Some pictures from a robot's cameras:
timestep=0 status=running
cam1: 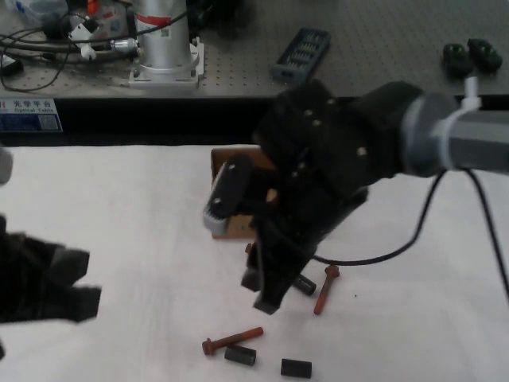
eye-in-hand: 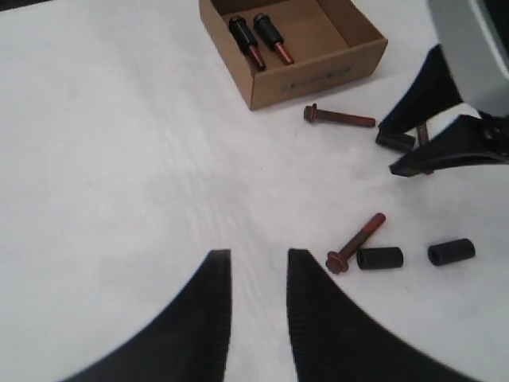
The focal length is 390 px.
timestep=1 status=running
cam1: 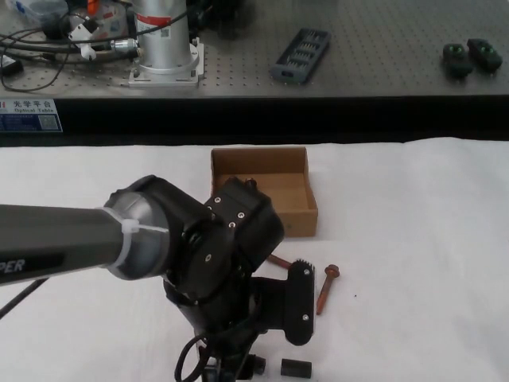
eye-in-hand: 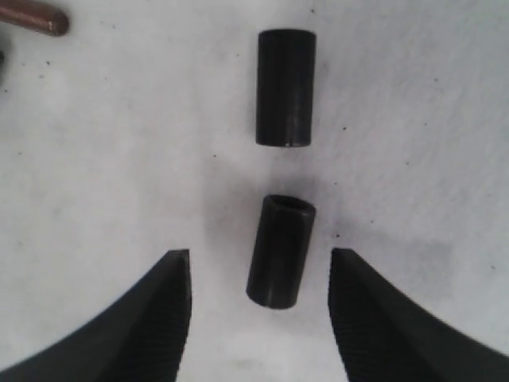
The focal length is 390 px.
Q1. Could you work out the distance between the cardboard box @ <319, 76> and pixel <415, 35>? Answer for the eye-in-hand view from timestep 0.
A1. roughly 16.8 centimetres

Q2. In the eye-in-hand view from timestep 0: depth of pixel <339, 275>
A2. roughly 32.5 centimetres

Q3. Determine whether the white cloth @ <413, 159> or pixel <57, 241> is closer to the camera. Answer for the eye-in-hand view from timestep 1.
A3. the white cloth @ <413, 159>

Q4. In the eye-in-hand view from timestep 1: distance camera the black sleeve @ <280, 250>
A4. roughly 12.7 centimetres

